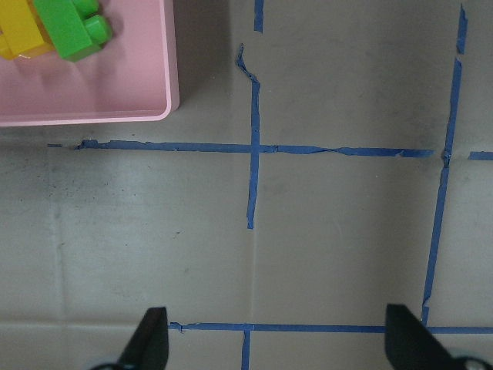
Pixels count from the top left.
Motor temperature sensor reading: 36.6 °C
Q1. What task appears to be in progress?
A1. The robot or hand-held gripper appears to be picking up blocks or placing them in a pink container.

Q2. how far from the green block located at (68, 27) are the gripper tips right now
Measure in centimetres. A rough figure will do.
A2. 37

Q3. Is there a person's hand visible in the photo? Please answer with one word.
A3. No.

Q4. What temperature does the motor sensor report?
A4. The motor temperature sensor reports 36.6 °C.

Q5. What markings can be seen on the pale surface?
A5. The surface is marked with intersecting strips of blue tape.

